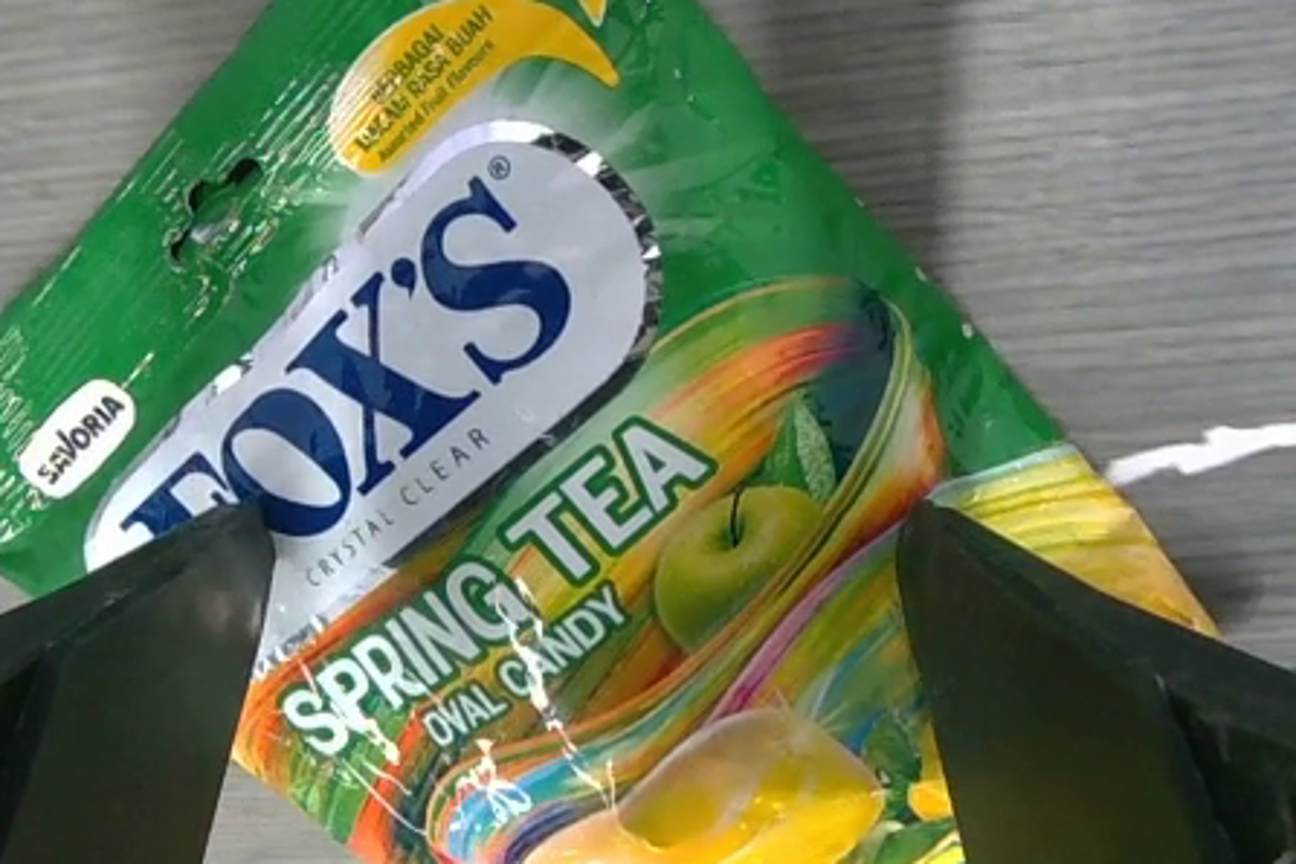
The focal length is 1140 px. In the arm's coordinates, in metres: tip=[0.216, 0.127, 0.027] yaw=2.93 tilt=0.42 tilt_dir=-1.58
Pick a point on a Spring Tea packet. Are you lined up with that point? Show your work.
Spring Tea packet: pixel (526, 439)
Where the gripper would land: (579, 532)
Gap right in the image ≈ -0.005 m
Gap up in the image ≈ 0.018 m
Image right, in the arm's axes = (cos(yaw), sin(yaw)) = (cos(2.93), sin(2.93)) = (-0.978, 0.210)
Image up, in the arm's axes = (-sin(yaw), cos(yaw)) = (-0.210, -0.978)
Move = gap right * image right + gap up * image up = -0.005 * (-0.978, 0.210) + 0.018 * (-0.210, -0.978) = (0.001, -0.019) m
Goal = tip + move = (0.216, 0.127) + (0.001, -0.019) = (0.217, 0.108) m
Distance to move = sqrt(0.001^2 + (-0.019)^2) = 0.019 m
Lined up (within 0.02 m)? 0.019 < 0.02, so yes
